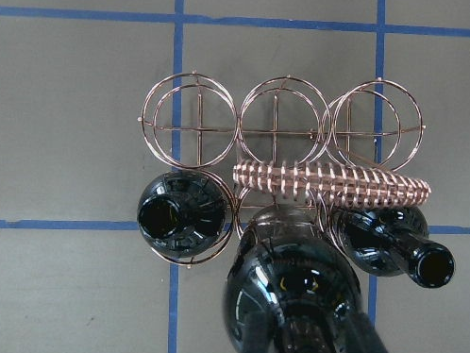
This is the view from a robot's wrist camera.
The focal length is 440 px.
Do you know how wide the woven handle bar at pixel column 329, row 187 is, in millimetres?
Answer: 19 millimetres.
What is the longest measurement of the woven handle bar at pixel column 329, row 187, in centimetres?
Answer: 9.1 centimetres.
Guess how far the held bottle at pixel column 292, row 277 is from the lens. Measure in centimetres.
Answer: 19.5 centimetres.
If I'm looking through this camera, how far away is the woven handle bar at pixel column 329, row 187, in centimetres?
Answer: 19.4 centimetres.
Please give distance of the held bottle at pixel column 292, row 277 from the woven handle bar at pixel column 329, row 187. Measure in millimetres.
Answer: 44 millimetres.
